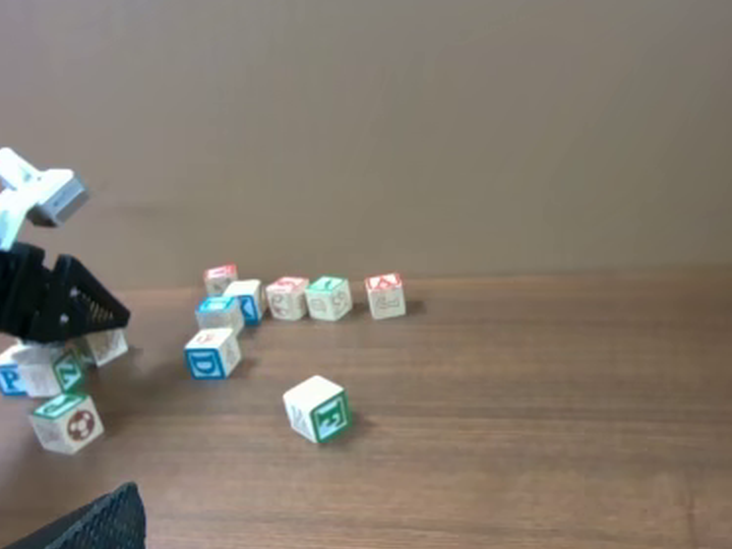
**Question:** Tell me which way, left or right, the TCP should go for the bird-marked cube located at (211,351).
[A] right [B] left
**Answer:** [B]

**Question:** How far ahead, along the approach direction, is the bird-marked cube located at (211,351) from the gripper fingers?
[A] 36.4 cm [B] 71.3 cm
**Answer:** [A]

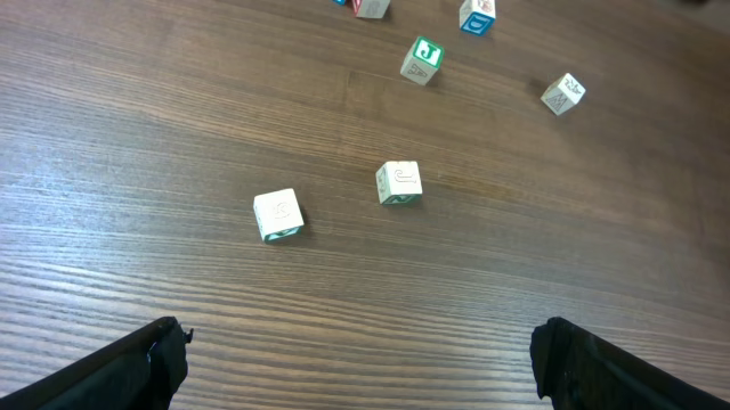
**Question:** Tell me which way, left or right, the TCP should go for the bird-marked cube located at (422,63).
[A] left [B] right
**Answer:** [B]

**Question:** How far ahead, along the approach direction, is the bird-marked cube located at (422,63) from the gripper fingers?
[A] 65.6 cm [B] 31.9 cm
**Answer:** [B]

